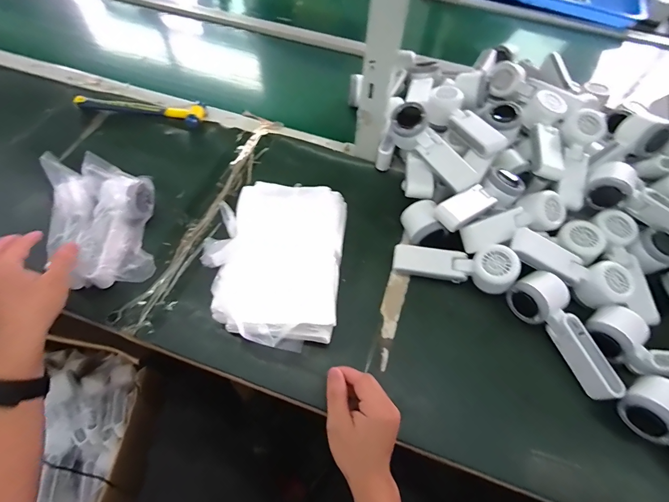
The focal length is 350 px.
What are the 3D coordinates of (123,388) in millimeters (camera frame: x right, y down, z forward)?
(-437, 284, 719)

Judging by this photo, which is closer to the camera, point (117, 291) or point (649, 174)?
point (117, 291)

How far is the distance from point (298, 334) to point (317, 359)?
0.048m

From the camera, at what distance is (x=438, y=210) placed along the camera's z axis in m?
0.480

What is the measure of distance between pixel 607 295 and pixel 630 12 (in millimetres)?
947

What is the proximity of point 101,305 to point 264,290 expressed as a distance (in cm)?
23.2

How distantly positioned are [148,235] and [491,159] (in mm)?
545

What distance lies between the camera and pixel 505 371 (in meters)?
0.548

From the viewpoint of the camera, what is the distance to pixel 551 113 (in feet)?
1.893

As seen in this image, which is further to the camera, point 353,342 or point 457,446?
point 457,446

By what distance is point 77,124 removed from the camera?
66.4 centimetres

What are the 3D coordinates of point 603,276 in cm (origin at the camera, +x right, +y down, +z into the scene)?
(36.1, 3.4, 46.6)

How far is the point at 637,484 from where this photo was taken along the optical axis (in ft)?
1.251

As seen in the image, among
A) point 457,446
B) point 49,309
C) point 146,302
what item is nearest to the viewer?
point 49,309

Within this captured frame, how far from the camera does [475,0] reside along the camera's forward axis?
956 millimetres

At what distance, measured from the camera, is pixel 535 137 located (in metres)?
0.570

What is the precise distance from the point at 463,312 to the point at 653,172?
0.361 m

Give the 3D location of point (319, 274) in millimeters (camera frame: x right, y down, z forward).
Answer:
(-21, 32, 464)

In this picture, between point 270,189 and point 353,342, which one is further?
point 270,189

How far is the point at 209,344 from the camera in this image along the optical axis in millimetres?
489

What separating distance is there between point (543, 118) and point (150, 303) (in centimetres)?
67.7

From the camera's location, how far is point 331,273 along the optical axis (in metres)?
0.471

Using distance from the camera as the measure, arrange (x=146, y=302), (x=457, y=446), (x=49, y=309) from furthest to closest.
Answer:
(x=457, y=446), (x=146, y=302), (x=49, y=309)
